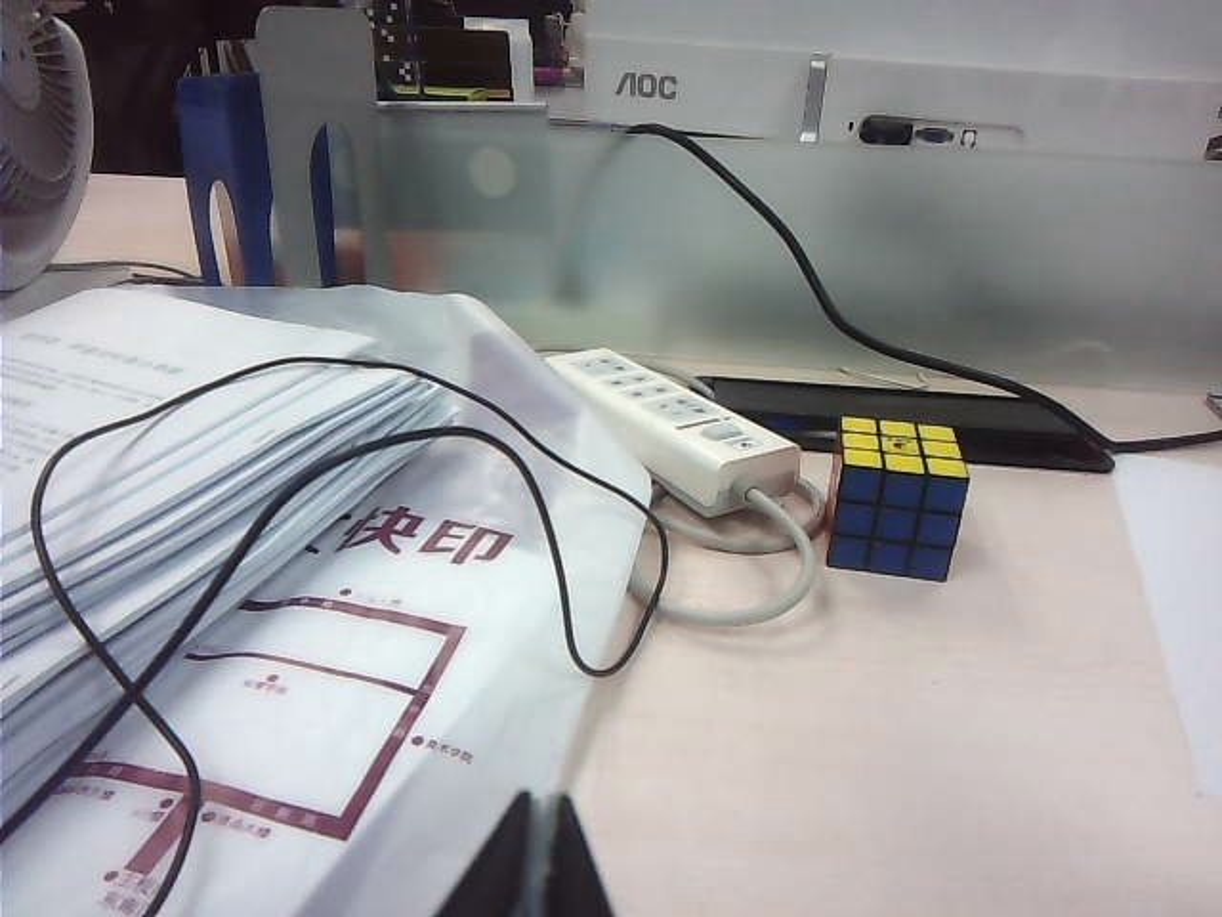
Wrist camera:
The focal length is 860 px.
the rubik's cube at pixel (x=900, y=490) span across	2.4 in
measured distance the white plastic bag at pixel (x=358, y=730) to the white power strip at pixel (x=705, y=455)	8.7 in
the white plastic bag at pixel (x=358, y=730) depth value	11.4 in
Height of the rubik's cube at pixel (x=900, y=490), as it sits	2.3 in
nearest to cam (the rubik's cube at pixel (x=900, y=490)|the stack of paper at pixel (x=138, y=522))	The stack of paper
